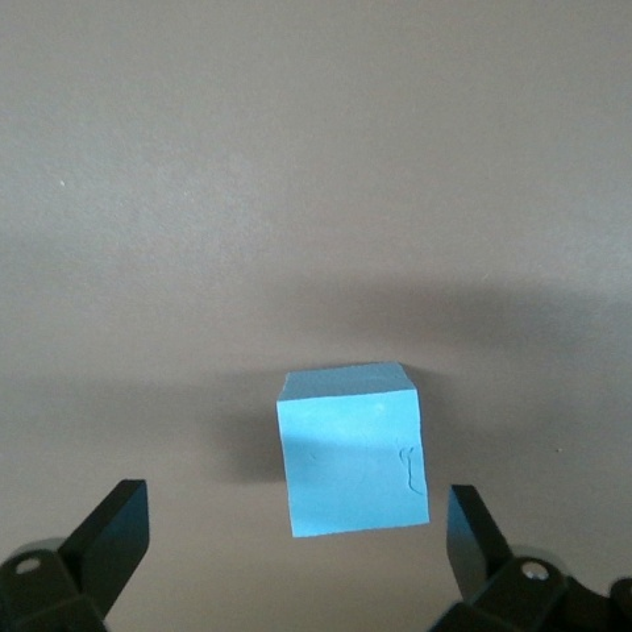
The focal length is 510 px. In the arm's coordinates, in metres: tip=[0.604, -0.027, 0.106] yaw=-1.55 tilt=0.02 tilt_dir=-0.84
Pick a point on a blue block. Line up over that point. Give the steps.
Blue block: at (348, 418)
Going straight down, the gripper lands at: (304, 465)
Error right in the image: about 0.018 m
Error up in the image: about 0.020 m
Image right, in the arm's axes = (cos(yaw), sin(yaw)) = (cos(-1.55), sin(-1.55)) = (0.021, -1.000)
Image up, in the arm's axes = (-sin(yaw), cos(yaw)) = (1.000, 0.021)
Move = error right * image right + error up * image up = 0.018 * (0.021, -1.000) + 0.020 * (1.000, 0.021) = (0.020, -0.018) m
Target = tip + move = (0.604, -0.027) + (0.020, -0.018) = (0.624, -0.045) m
Length of the move = sqrt(0.020^2 + (-0.018)^2) = 0.027 m
Lined up before the move (within 0.02 m)? 0.027 >= 0.02, so no
